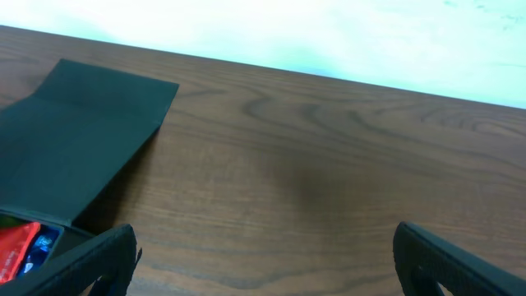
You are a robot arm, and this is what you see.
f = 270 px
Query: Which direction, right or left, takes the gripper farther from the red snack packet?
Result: right
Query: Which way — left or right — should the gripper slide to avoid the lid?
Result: right
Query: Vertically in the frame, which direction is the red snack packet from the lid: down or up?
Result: down
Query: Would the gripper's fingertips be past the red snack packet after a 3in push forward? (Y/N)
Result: N
